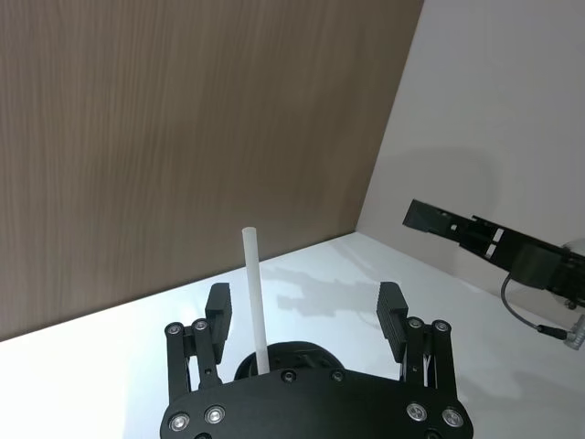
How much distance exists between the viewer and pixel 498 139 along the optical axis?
0.665m

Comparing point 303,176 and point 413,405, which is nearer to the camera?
point 413,405

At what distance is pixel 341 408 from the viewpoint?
0.412 ft

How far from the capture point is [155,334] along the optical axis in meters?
0.405

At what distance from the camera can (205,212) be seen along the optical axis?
1.623 ft

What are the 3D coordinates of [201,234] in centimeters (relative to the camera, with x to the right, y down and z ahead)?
(-12.7, 1.9, 50.6)

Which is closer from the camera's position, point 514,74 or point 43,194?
point 43,194

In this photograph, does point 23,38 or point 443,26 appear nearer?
point 23,38

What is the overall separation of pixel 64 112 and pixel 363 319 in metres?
0.455

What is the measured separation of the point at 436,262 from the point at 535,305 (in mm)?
197

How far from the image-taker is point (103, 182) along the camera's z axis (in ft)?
1.206

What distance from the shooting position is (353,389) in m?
0.132

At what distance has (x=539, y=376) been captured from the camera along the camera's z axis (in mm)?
508

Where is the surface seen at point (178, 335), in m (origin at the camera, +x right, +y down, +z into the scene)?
(-0.049, 0.049, 0.154)

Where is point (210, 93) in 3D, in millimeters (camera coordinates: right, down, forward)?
(-96, -151, 423)

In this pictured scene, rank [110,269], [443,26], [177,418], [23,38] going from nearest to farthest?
1. [177,418]
2. [23,38]
3. [110,269]
4. [443,26]

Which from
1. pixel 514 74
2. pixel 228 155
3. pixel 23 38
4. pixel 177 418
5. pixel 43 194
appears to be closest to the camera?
pixel 177 418

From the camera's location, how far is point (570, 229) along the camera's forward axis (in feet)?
2.038

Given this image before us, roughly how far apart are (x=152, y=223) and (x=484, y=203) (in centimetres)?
61.0

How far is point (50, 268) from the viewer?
36.0 cm

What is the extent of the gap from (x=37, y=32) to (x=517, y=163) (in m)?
0.720

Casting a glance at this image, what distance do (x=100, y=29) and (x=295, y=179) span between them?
1.219 ft

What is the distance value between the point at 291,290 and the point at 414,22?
0.580 metres
